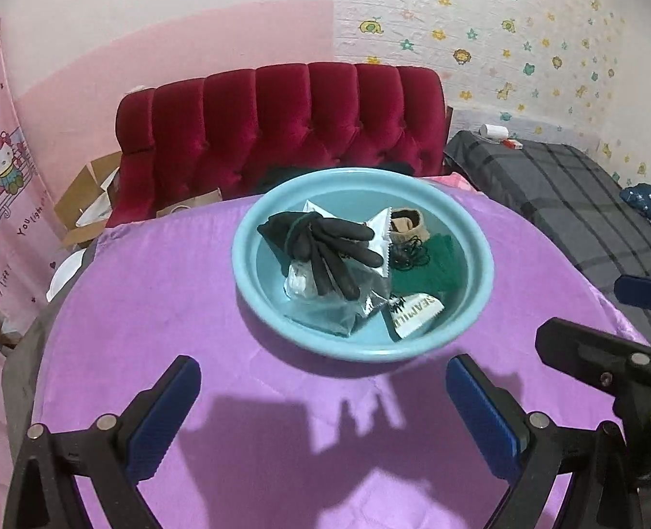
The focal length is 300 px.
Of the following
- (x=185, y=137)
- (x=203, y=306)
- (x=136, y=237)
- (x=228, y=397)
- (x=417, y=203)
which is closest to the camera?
(x=228, y=397)

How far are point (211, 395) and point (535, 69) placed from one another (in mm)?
1797

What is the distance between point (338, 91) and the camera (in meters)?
0.899

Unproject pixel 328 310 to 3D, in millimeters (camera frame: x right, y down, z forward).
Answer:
(4, 50, 319)

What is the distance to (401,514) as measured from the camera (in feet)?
0.619

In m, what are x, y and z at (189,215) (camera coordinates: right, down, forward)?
(-0.222, -0.081, 0.448)

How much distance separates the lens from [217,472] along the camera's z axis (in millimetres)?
212

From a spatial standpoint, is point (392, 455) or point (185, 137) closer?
point (392, 455)

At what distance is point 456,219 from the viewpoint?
0.327 metres

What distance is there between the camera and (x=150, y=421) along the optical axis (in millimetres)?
68

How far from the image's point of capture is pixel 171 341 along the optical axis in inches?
11.87

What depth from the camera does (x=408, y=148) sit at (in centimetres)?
103.7

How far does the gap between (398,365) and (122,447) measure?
0.910 ft

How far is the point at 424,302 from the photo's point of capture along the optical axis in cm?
30.2

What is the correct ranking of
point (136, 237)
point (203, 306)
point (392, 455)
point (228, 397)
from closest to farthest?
point (392, 455) → point (228, 397) → point (203, 306) → point (136, 237)

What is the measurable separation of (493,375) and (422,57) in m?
1.193

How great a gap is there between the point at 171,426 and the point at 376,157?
3.580 feet

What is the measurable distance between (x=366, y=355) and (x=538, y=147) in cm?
160.5

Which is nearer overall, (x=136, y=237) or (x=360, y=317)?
(x=360, y=317)

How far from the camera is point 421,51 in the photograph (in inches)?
36.49

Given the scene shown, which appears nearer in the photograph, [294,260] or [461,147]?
[294,260]

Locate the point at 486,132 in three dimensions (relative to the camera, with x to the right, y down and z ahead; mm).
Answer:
(734, -604, 1119)

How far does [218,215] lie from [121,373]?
0.281m
